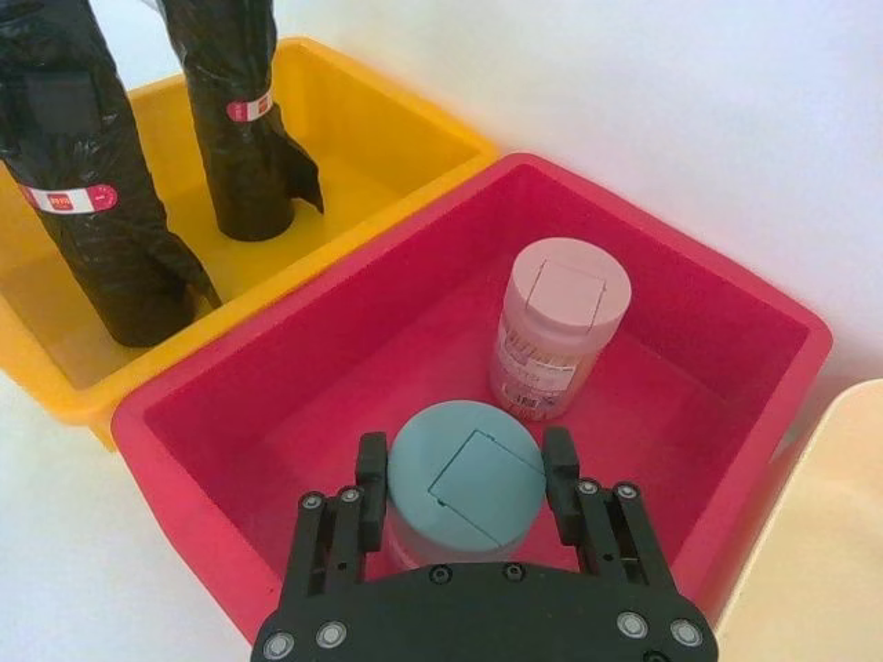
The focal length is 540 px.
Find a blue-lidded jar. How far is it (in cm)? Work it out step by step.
Pixel: (467, 486)
Edges: (388, 481), (545, 481)
Apparent size = 545 - 388 = 157 px
Physical size: about 4.5 cm
Distance from the camera = focal length * physical size / apparent size = 540 * 4.5 / 157 = 15.5 cm
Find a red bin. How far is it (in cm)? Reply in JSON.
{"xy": [413, 331], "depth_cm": 29.4}
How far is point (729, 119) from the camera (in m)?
0.232
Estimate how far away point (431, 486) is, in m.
0.152
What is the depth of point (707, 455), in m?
0.244
